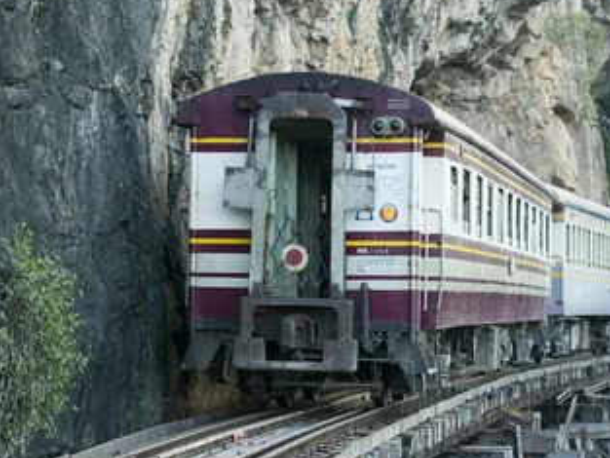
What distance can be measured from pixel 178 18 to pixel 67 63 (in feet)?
11.1

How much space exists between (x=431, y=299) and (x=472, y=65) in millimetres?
20547

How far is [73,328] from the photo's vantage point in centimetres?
1381

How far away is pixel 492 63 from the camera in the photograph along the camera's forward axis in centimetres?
3740

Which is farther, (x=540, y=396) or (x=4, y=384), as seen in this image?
(x=540, y=396)

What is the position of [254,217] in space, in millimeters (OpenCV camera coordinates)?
(-465, -107, 14207)

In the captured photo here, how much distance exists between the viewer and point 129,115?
15.7 metres

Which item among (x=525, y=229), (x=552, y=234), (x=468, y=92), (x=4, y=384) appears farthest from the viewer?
(x=468, y=92)

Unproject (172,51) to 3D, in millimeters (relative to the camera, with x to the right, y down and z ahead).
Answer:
(-1533, -2053, 17935)

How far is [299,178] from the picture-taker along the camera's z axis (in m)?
15.1

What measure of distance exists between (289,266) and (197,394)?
12.1 feet

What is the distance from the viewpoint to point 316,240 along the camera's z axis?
49.0 feet

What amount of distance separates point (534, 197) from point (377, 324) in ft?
23.3

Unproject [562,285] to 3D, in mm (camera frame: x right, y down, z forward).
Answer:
(3990, 877, 23846)

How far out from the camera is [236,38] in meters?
20.2

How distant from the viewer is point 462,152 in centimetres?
1530

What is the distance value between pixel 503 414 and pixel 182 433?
5948 millimetres

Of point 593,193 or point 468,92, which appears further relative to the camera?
point 593,193

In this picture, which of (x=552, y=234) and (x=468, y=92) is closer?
(x=552, y=234)

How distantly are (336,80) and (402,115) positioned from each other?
70cm

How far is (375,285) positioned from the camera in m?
14.3

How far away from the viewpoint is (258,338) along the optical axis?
46.3 ft

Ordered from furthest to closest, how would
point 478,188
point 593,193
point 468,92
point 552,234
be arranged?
point 593,193
point 468,92
point 552,234
point 478,188
